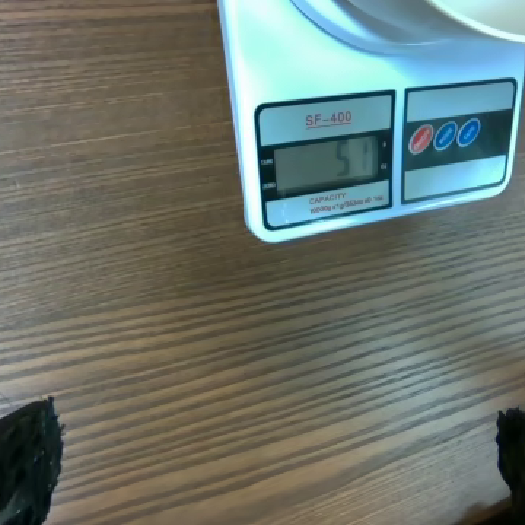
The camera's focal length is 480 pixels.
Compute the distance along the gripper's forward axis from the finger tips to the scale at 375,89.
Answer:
152 millimetres
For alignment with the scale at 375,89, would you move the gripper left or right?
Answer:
right
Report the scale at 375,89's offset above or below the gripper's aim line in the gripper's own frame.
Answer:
up 49 millimetres
